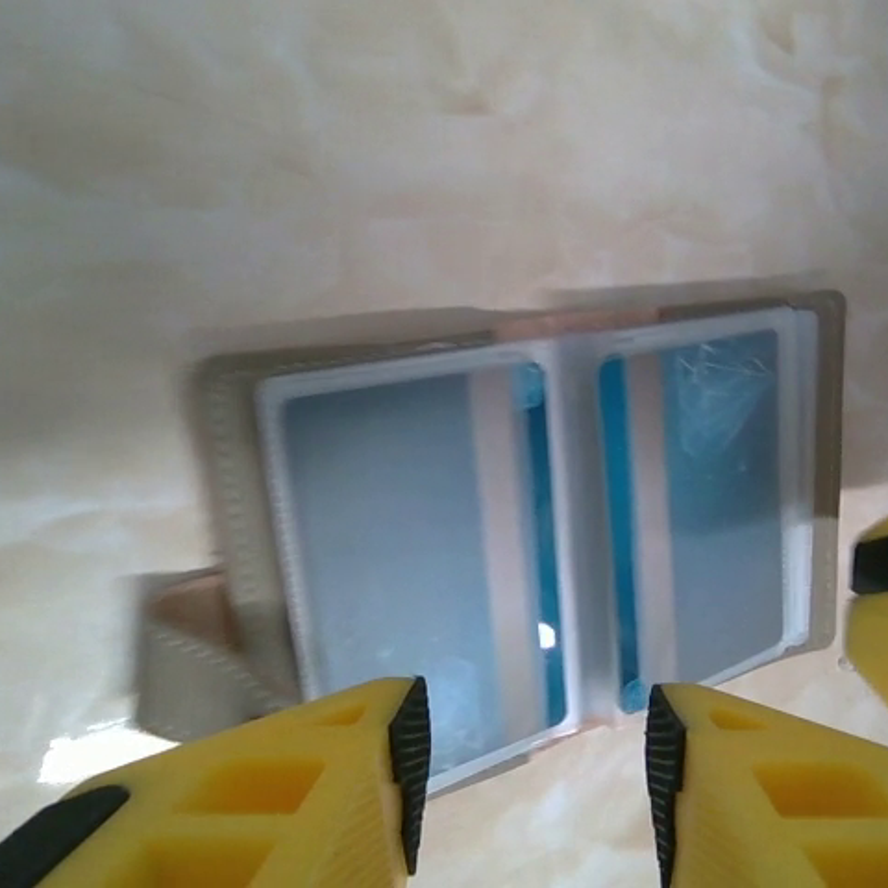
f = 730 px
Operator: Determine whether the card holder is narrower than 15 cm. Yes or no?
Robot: yes
